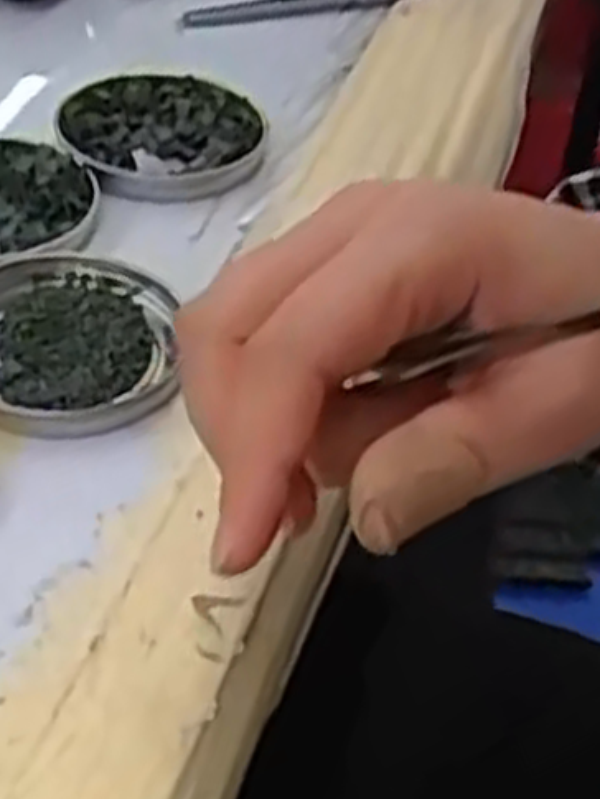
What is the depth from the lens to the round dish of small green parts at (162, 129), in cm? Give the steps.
Edges: (55, 130), (268, 130)
Actual size across the view ≈ 8.0 cm
Apparent size = 268 − 55 = 213 px
Focal length ≈ 1280 px
Distance from the camera = focal length × actual size ÷ apparent size = 1280 × 8.0 ÷ 213 = 48.1 cm
